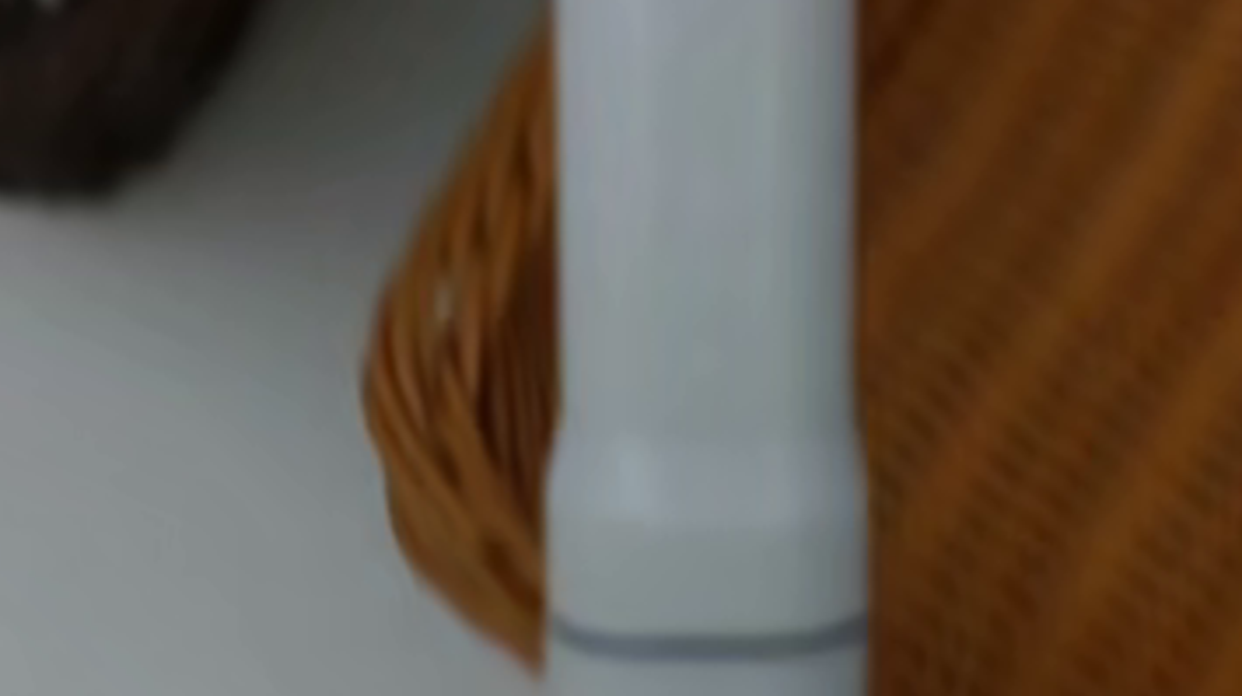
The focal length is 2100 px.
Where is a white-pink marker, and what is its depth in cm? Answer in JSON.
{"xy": [708, 494], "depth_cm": 9.1}
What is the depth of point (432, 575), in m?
0.257
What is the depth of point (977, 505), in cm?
31.4
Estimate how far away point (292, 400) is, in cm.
32.9
